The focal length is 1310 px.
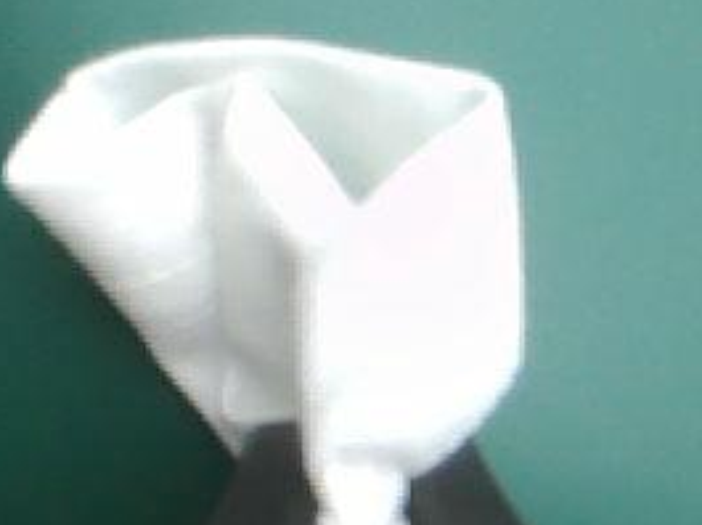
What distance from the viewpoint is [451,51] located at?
0.13 metres

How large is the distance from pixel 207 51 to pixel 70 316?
0.094ft

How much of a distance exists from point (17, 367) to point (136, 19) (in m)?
0.04

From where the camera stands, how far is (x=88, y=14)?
0.12 metres

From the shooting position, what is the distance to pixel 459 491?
10.3 cm

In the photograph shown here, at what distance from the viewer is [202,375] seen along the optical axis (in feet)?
0.40

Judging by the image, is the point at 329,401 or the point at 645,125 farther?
the point at 645,125

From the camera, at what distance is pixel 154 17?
0.412 ft

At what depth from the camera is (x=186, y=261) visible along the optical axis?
0.378 ft

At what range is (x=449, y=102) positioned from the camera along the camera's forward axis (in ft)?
0.39

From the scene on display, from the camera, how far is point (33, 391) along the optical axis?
12.5 centimetres

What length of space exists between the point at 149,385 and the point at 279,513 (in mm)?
32

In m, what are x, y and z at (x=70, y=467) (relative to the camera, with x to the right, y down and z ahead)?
(-0.026, 0.019, 0.126)

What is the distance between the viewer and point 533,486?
0.13 m

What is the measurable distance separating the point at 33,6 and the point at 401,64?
0.04 m

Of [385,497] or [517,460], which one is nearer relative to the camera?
[385,497]

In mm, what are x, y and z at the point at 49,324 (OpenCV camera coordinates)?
(-29, 6, 125)

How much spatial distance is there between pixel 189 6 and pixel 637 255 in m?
0.05

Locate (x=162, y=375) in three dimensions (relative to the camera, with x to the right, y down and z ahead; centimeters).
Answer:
(-1.8, 1.1, 12.7)

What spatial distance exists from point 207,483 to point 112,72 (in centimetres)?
4.0
